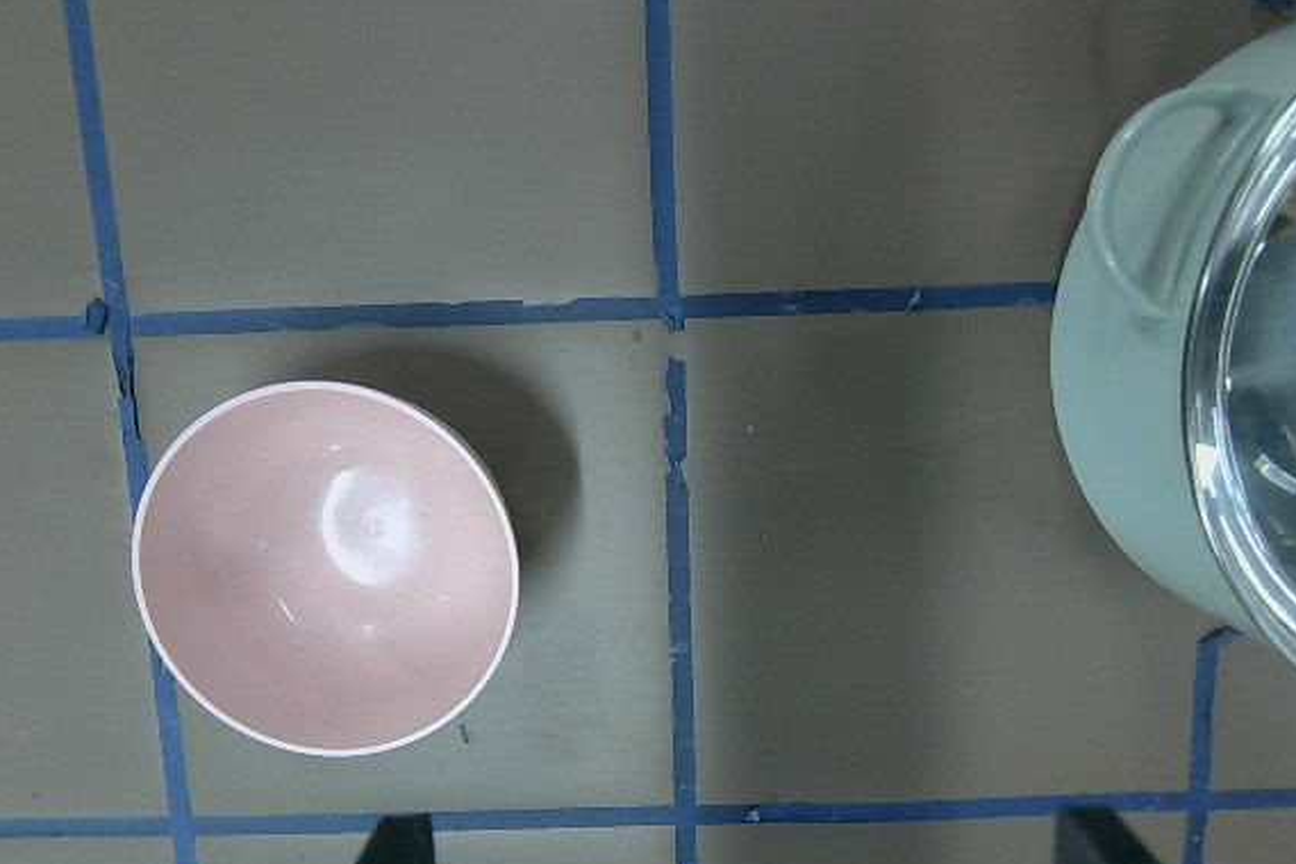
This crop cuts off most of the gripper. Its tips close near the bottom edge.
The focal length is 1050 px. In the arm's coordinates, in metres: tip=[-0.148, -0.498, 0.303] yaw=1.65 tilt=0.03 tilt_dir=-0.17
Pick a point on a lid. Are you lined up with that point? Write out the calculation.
Lid: at (1283, 314)
Where the gripper would land: (695, 492)
Gap right in the image ≈ 0.225 m
Gap up in the image ≈ 0.072 m
Image right, in the arm's axes = (cos(yaw), sin(yaw)) = (cos(1.65), sin(1.65)) = (-0.079, 0.997)
Image up, in the arm's axes = (-sin(yaw), cos(yaw)) = (-0.997, -0.079)
Move = gap right * image right + gap up * image up = 0.225 * (-0.079, 0.997) + 0.072 * (-0.997, -0.079) = (-0.090, 0.219) m
Goal = tip + move = (-0.148, -0.498) + (-0.090, 0.219) = (-0.238, -0.279) m
Length of the move = sqrt((-0.090)^2 + 0.219^2) = 0.237 m
Lined up (within 0.02 m)? 0.237 >= 0.02, so no
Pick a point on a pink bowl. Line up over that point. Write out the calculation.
Pink bowl: at (324, 551)
Where the gripper would land: (695, 492)
Gap right in the image ≈ -0.163 m
Gap up in the image ≈ -0.021 m
Image right, in the arm's axes = (cos(yaw), sin(yaw)) = (cos(1.65), sin(1.65)) = (-0.079, 0.997)
Image up, in the arm's axes = (-sin(yaw), cos(yaw)) = (-0.997, -0.079)
Move = gap right * image right + gap up * image up = -0.163 * (-0.079, 0.997) + (-0.021) * (-0.997, -0.079) = (0.034, -0.161) m
Goal = tip + move = (-0.148, -0.498) + (0.034, -0.161) = (-0.114, -0.659) m
Length of the move = sqrt(0.034^2 + (-0.161)^2) = 0.165 m
Lined up before moving (within 0.02 m)? 0.165 >= 0.02, so no
